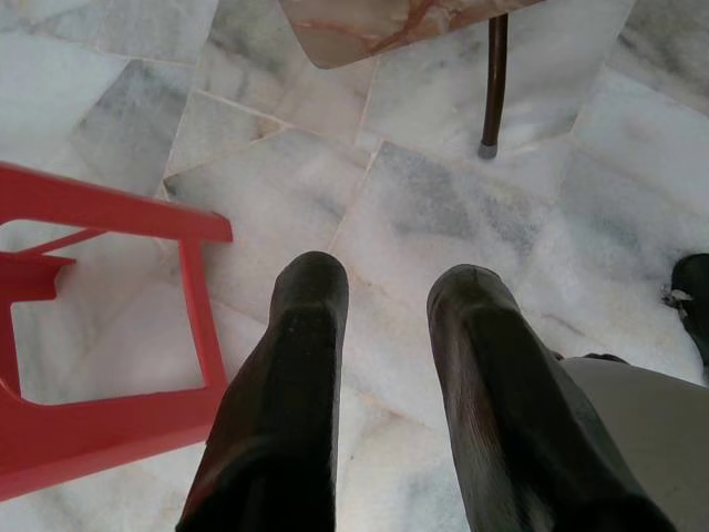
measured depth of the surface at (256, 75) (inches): 29.1
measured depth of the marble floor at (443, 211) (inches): 25.8
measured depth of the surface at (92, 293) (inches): 29.7
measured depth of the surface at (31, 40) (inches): 33.3
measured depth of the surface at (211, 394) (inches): 22.0
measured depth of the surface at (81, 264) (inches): 30.0
